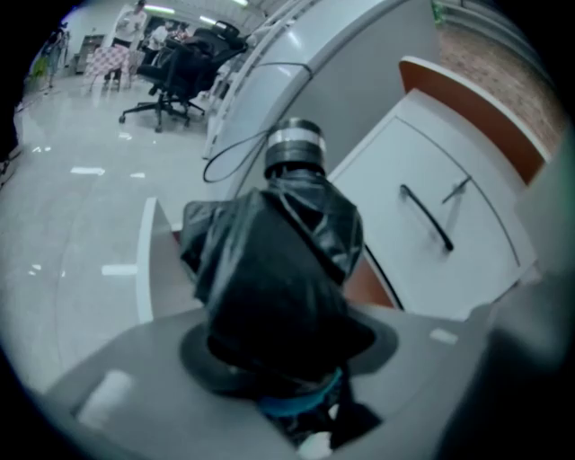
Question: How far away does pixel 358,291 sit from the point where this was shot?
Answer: Around 23.2 centimeters

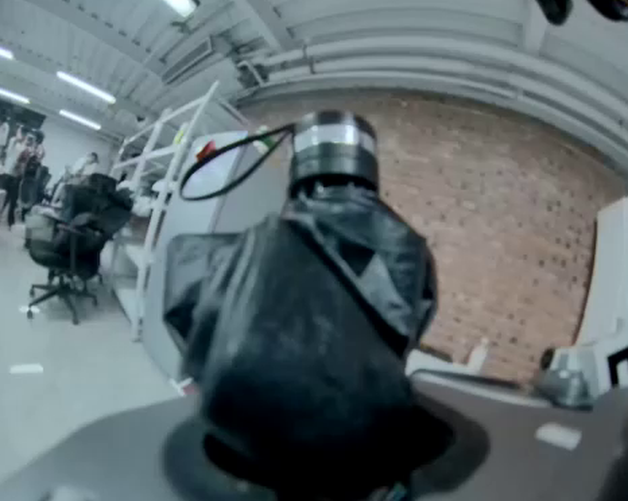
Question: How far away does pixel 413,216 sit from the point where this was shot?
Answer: Around 112.8 centimeters

